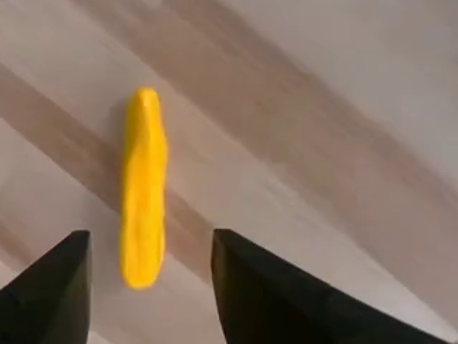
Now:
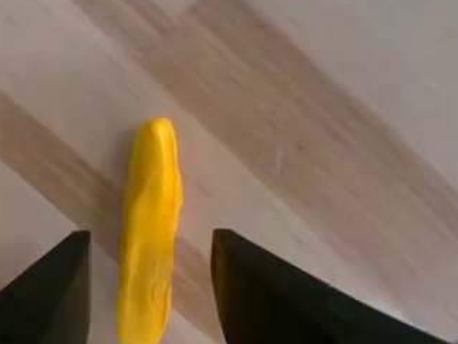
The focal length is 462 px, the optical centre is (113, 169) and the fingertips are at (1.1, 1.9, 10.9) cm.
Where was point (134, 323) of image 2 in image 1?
[134, 261]
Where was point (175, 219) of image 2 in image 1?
[163, 172]
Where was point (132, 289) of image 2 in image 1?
[131, 233]
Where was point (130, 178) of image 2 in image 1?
[124, 141]
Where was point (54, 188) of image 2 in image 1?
[63, 154]
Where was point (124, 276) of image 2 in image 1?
[123, 223]
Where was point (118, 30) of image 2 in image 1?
[108, 21]
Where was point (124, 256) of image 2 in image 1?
[122, 207]
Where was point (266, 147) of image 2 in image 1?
[236, 109]
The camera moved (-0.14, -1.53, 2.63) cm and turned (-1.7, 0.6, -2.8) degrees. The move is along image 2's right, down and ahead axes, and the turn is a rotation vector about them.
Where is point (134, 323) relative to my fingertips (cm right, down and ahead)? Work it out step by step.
Same point in image 1: (134, 261)
Lens distortion: small
With the camera's turn undone = (134, 261) rotated by (1.7, -0.6, 2.8) degrees = (125, 248)
Shift in y = 248 - 323 = -75 px
Pixels from centre = 248 - 169 = 79 px
Depth = (focal length * move down - pixels from centre * move ahead) / shift = (462 * (-1.53) - 79 * 2.63) / (-75) = (-706.86 - 207.77) / (-75) = -914.63 / (-75) = 12.2 cm
Right of the camera = (x - centre x) * depth / focal length = (134 - 113) * 12.2 / 462 = 0.6 cm
Down from the camera = (y - centre y) * depth / focal length = (323 - 169) * 12.2 / 462 = 4.1 cm
Offset = (right, down, depth) - fingertips = (0.6, 4.1, 12.2) - (1.1, 1.9, 10.9) = (-0.5, 2.2, 1.3) cm
Between the fingers? no
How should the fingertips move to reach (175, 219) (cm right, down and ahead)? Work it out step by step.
Same point in image 1: (163, 172)
Lens distortion: small
With the camera's turn undone = (163, 172) rotated by (1.7, -0.6, 2.8) degrees = (158, 161)
Shift in y = 161 - 219 = -58 px
Pixels from centre = 161 - 169 = -8 px
Depth = (focal length * move down - pixels from centre * move ahead) / shift = (462 * (-1.53) - (-8) * 2.63) / (-58) = (-706.86 - (-21.04)) / (-58) = -685.82 / (-58) = 11.8 cm
Right of the camera = (x - centre x) * depth / focal length = (175 - 113) * 11.8 / 462 = 1.6 cm
Down from the camera = (y - centre y) * depth / focal length = (219 - 169) * 11.8 / 462 = 1.3 cm
Offset = (right, down, depth) - fingertips = (1.6, 1.3, 11.8) - (1.1, 1.9, 10.9) = (0.5, -0.6, 0.9) cm
Between the fingers? maybe
